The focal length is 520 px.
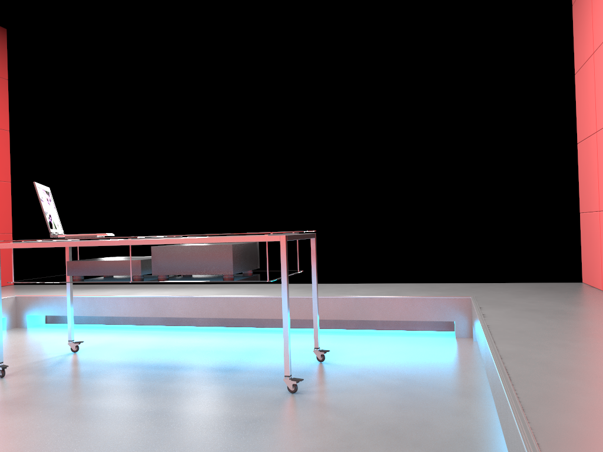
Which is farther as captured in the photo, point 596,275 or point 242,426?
point 596,275

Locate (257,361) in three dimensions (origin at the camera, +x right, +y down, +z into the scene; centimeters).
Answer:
(-23, 72, 278)

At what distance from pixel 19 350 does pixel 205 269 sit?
161 cm

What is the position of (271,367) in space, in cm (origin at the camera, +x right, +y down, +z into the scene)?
(-15, 72, 266)

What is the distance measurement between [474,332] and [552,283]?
1228 millimetres

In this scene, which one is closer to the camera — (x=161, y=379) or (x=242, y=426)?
(x=242, y=426)

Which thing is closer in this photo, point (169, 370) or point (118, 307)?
point (169, 370)

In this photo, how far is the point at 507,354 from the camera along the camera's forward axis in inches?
69.7

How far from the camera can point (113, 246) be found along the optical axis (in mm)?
4779

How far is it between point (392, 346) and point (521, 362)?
1417mm

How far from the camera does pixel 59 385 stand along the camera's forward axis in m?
2.45

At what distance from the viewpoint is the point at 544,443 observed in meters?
1.05

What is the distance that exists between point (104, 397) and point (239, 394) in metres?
0.58

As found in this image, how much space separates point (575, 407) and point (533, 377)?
252mm

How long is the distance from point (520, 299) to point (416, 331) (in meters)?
0.72

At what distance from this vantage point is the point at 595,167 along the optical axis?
333 centimetres

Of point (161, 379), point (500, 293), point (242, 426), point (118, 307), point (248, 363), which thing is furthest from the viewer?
point (118, 307)

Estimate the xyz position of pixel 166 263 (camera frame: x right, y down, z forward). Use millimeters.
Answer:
(-660, 183, 2551)

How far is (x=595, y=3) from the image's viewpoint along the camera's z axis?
3.21 metres

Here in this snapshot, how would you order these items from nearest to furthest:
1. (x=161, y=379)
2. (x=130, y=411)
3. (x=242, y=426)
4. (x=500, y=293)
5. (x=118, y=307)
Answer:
(x=242, y=426), (x=130, y=411), (x=161, y=379), (x=500, y=293), (x=118, y=307)

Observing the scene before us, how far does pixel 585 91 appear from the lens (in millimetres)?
3516

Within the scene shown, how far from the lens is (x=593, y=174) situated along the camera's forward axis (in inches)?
133

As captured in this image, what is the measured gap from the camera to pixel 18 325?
13.4 ft
